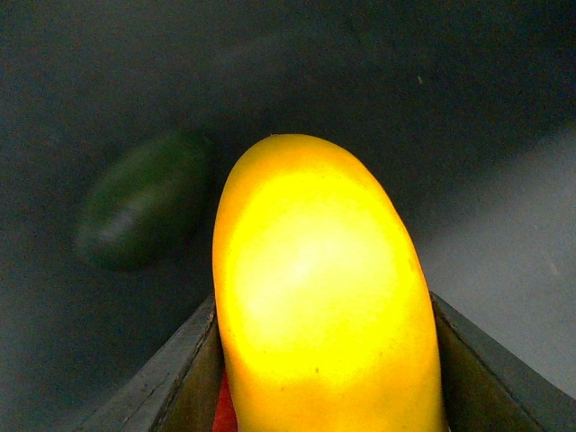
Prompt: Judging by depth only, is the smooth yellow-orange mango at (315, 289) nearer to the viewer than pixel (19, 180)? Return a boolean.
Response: True

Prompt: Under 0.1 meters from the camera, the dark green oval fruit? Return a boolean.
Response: False

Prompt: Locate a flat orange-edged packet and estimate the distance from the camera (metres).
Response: I can't spot any flat orange-edged packet.

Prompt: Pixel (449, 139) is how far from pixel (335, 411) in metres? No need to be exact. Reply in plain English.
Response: Pixel (335, 411) and pixel (449, 139) sit about 0.20 meters from each other.

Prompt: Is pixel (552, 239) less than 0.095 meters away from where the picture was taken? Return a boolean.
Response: False

